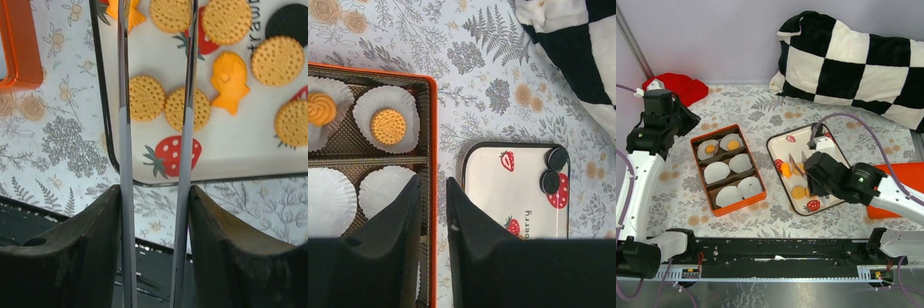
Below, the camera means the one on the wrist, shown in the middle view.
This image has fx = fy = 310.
In the real world, how wide is the round golden cookie at x=388, y=125, in centimetres? Tell me briefly. 4.8 cm, roughly.
Tell me the distance from the viewpoint to the round golden cookie at x=388, y=125. (Unit: centimetres) Answer in a sentence. It's roughly 40.9 cm from the lens.
